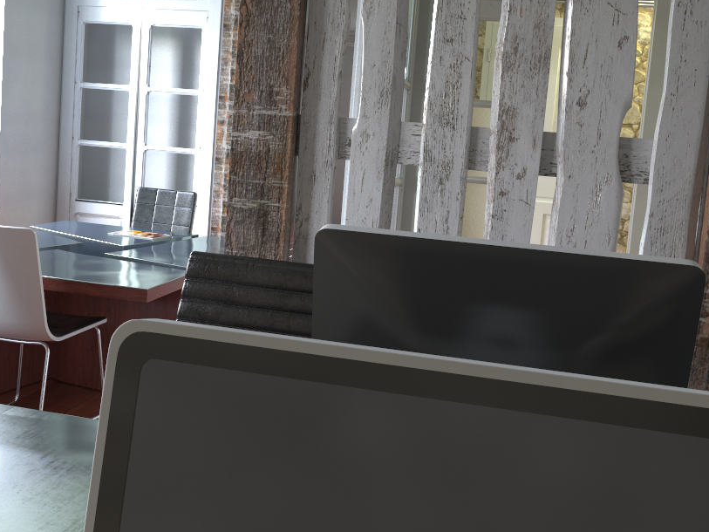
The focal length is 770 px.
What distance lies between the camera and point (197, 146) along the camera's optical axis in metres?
5.59

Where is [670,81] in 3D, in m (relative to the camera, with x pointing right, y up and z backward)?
(0.81, 0.47, -1.96)

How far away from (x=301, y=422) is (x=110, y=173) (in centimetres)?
609

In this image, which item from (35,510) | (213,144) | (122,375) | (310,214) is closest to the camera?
(122,375)

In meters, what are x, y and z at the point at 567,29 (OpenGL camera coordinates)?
(0.56, 0.62, -2.00)

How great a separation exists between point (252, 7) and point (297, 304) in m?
0.86

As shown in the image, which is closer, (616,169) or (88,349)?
(616,169)

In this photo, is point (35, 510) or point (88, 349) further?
point (88, 349)

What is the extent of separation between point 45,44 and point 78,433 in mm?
4760

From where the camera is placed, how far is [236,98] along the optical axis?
215 centimetres

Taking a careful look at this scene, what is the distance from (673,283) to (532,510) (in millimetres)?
612

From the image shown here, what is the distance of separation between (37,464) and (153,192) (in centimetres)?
393

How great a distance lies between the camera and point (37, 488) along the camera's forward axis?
1.27 metres

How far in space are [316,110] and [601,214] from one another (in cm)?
82

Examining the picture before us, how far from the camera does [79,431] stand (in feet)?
4.96

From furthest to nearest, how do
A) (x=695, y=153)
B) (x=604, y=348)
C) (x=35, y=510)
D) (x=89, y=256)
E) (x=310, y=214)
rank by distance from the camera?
1. (x=89, y=256)
2. (x=310, y=214)
3. (x=695, y=153)
4. (x=35, y=510)
5. (x=604, y=348)

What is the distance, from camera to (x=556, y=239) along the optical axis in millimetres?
2077

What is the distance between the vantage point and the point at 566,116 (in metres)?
2.03

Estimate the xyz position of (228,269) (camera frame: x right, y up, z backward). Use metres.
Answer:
(-0.31, -0.01, -1.91)

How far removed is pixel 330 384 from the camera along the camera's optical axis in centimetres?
43

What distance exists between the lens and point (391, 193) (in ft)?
7.09

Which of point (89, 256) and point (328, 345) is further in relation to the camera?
point (89, 256)

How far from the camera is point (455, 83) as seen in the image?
81.5 inches
